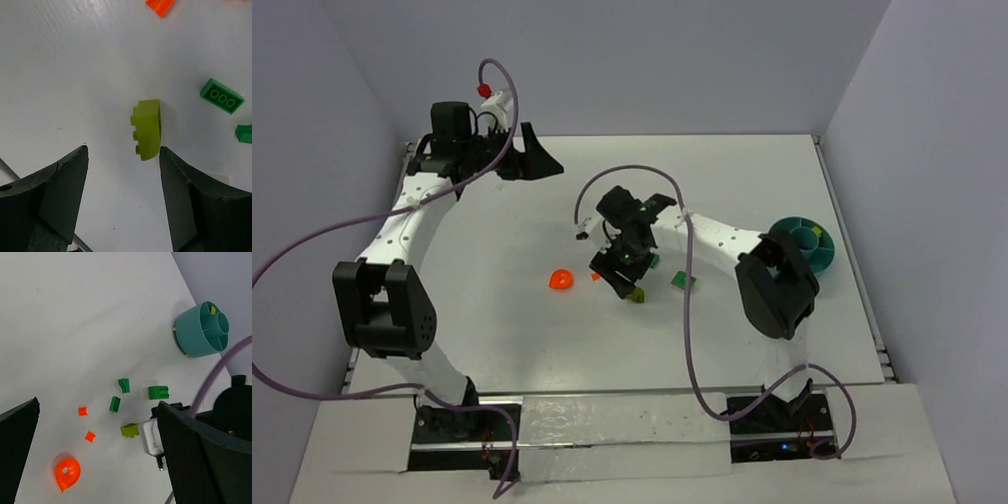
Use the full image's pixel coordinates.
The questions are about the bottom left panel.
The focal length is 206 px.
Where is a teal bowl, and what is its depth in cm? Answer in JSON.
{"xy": [202, 330], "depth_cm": 56.7}
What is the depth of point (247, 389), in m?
0.201
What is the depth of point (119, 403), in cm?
44.8
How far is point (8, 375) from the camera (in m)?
0.341
